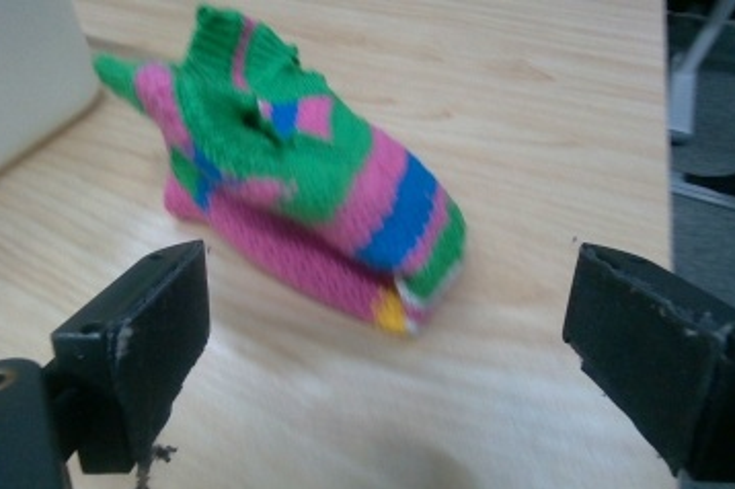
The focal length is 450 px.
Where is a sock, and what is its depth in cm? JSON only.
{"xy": [304, 185], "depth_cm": 13.2}
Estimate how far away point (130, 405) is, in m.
0.066
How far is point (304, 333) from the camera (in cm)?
15.8
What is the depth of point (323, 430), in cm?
13.7
